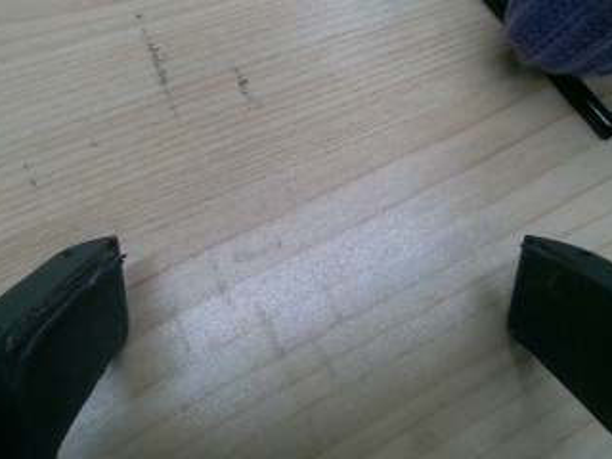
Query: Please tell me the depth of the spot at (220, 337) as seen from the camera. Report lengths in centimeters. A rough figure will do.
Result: 10 centimeters
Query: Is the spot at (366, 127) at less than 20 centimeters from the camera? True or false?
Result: true
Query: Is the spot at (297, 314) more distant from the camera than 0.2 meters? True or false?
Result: false
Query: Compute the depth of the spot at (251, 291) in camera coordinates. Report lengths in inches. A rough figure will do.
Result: 4 inches
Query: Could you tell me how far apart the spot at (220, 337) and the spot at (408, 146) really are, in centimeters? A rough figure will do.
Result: 7 centimeters
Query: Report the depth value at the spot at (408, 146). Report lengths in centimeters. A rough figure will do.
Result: 12 centimeters
